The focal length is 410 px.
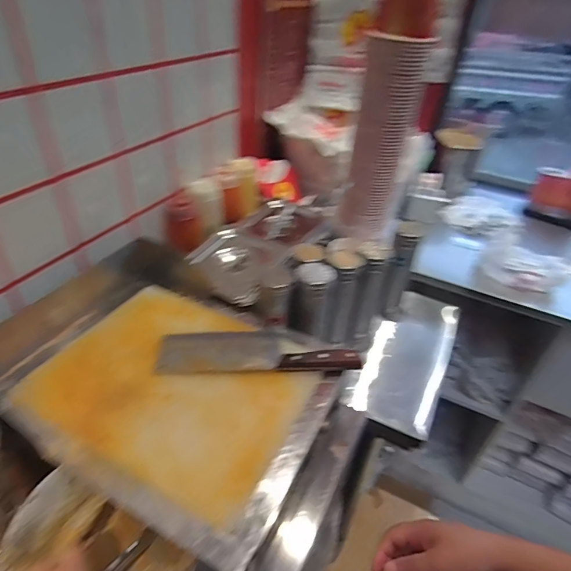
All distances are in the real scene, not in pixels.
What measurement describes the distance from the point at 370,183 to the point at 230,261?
38.5 cm

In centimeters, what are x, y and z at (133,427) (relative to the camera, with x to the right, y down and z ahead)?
(-19.1, 17.9, 51.3)

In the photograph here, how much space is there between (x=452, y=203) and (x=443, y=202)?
0.099 feet

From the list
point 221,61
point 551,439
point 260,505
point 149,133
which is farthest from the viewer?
point 551,439

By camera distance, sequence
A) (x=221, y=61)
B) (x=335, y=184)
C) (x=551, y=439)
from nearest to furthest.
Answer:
1. (x=221, y=61)
2. (x=335, y=184)
3. (x=551, y=439)

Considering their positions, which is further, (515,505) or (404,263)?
(515,505)

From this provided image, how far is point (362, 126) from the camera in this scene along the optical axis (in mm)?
879

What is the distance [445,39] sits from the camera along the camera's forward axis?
993mm

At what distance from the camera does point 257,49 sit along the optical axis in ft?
3.021

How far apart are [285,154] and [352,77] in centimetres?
27.7

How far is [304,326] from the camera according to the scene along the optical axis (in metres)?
0.709

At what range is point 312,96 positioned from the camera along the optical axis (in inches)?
44.59

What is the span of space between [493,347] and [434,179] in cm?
47.1

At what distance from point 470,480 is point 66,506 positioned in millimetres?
1277

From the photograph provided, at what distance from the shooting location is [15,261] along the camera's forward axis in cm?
57.1

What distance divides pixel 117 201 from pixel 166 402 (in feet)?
1.199

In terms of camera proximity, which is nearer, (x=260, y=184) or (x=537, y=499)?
(x=260, y=184)

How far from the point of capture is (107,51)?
0.599 metres

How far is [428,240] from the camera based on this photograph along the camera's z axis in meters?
1.152

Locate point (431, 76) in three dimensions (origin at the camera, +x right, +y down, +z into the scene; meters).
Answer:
(0.383, -0.549, 1.071)

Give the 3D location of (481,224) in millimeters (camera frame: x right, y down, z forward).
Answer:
(519, -162, 1078)

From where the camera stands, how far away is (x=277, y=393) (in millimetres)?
570
